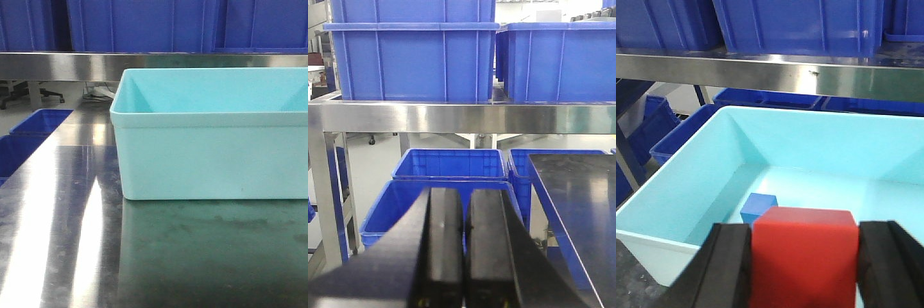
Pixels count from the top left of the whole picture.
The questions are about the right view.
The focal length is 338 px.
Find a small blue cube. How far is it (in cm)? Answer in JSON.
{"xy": [757, 205], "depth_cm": 40.5}
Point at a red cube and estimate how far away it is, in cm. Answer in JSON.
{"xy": [801, 263], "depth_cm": 10.4}
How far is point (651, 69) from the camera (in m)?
0.741
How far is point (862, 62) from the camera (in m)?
0.581
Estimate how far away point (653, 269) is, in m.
0.354
